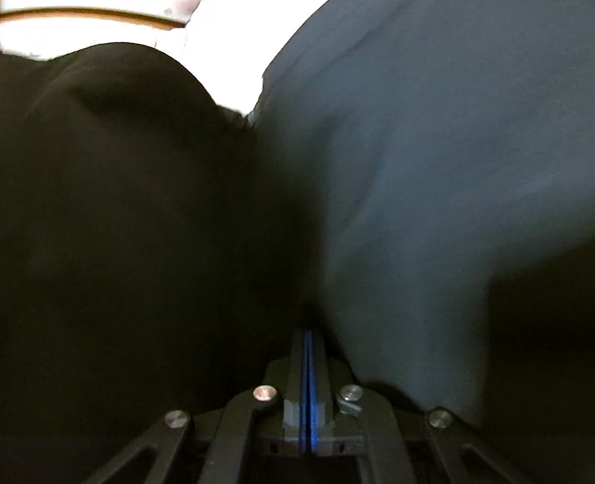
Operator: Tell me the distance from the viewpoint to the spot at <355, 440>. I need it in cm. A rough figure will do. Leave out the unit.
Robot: 6
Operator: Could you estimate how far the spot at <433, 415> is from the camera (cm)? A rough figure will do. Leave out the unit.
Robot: 6
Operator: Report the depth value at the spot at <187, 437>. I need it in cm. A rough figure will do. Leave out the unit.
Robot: 6
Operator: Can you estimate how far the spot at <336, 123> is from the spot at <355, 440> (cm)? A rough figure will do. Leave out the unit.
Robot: 11
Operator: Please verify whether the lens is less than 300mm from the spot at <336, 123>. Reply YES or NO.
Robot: YES
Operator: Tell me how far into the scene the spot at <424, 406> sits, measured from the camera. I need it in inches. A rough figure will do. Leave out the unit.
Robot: 3
